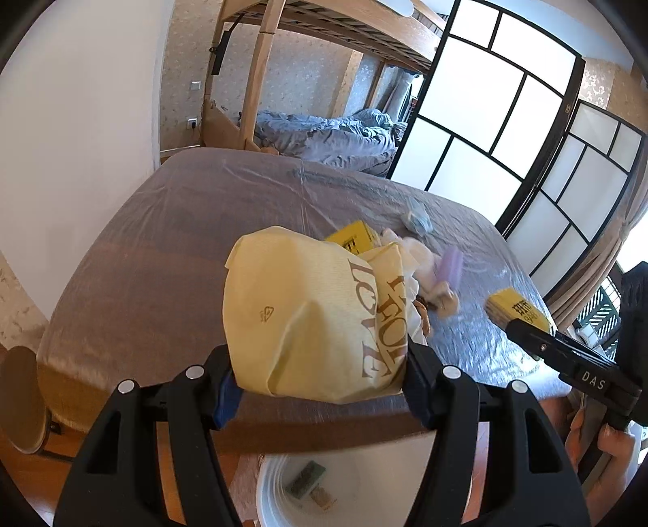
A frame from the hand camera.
Is the plastic-covered worktop seen at (133,283) further away from the camera than the bunk bed seen at (258,73)?
no

What's the depth to pixel (378,115) in mm? A rough figure will do.
approx. 2574 mm

Find the depth of pixel (117,331). Report lengths in mm. A rough figure will do.
approx. 147 mm

